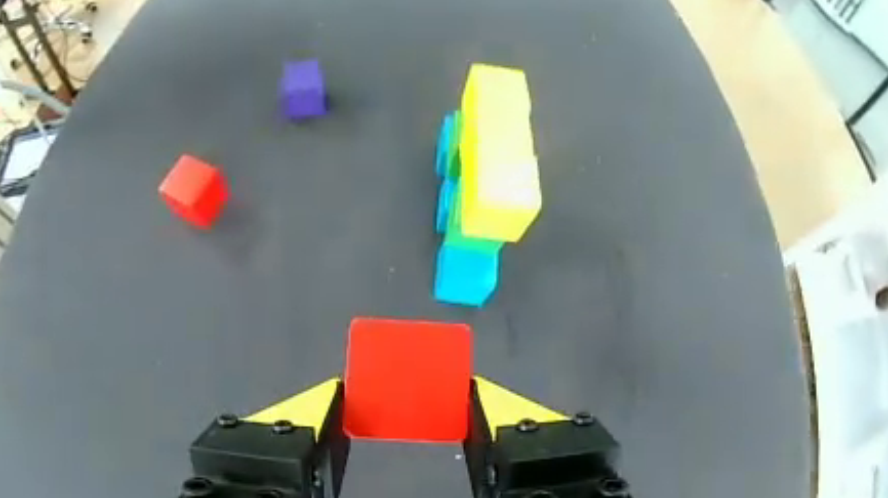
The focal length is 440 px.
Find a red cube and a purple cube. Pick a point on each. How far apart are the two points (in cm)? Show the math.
Red cube: pixel (405, 365), depth ≈ 10.0 cm
Purple cube: pixel (300, 83), depth ≈ 28.5 cm
Offset in the image plane ≈ 15.7 cm
Depth offset = 28.5 − 10.0 = 18.5 cm
Total distance = √(offset in the image plane² + depth offset²) = √(15.7² + 18.5²) = 24.3 cm
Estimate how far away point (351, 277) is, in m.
0.256
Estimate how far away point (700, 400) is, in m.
0.242
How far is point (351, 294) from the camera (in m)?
0.251
